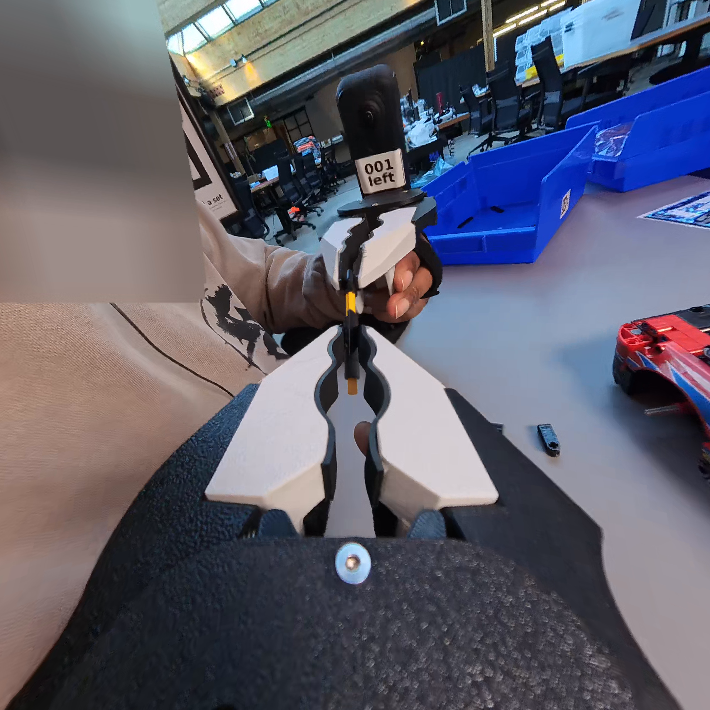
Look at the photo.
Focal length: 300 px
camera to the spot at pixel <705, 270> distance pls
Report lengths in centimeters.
28
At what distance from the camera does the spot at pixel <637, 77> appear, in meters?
3.56
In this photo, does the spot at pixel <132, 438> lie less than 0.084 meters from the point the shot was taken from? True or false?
False.
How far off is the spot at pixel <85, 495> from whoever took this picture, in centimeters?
14
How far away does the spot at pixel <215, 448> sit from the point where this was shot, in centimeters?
7
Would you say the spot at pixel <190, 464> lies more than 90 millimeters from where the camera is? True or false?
False.
